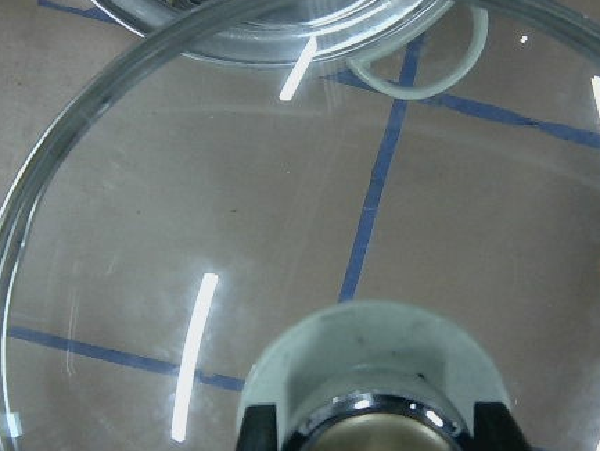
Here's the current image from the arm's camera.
Which object lies further away from the lens, the surface at (329,385) or the surface at (240,18)? the surface at (240,18)
Farther one, the surface at (97,86) or the surface at (254,29)? the surface at (254,29)
How far away from the viewer does the surface at (158,329) sit? 0.429 m
What's the distance from my viewpoint to the surface at (259,310)? 0.436 m
How far away from the viewer does the surface at (104,364) sit? 0.425 m
